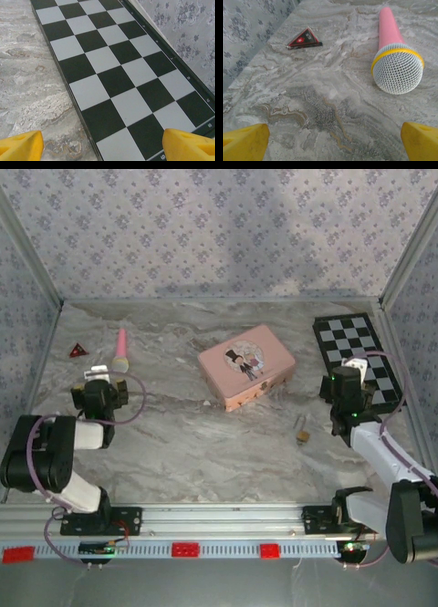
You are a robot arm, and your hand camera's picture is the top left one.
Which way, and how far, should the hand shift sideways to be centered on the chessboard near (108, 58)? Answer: Estimate: 1 cm right.
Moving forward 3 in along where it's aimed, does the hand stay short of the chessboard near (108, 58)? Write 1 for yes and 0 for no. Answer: 1
